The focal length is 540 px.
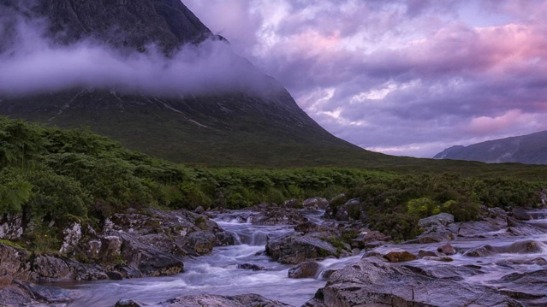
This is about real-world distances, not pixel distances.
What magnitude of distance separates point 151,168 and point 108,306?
18.9 metres

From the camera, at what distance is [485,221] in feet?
85.4

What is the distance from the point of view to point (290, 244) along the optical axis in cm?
2064

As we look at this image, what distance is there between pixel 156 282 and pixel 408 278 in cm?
833

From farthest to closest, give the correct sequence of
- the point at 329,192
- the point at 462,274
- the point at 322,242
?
the point at 329,192
the point at 322,242
the point at 462,274

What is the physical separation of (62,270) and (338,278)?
30.3 feet

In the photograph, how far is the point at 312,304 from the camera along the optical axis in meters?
11.1

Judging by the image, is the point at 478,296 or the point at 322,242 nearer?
the point at 478,296

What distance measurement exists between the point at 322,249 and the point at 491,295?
9.50 meters

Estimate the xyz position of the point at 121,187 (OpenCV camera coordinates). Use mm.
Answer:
(-6508, 1473, 22616)

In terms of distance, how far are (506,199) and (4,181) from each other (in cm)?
2814

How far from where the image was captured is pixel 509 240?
2172 cm

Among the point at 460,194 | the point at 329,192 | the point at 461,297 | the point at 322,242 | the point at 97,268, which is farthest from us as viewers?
the point at 329,192

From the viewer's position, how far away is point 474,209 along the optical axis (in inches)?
1051

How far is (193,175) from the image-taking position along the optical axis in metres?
36.8

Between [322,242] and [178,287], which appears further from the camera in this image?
[322,242]

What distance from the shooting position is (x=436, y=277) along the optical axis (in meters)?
12.3

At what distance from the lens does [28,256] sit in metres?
16.0

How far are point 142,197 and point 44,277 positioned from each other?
785 cm

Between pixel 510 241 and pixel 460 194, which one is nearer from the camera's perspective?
pixel 510 241

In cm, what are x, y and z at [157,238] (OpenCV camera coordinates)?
(-452, 328, 2051)

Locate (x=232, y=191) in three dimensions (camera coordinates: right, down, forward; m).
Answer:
(-3.10, 2.88, 39.79)

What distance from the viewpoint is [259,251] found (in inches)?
877
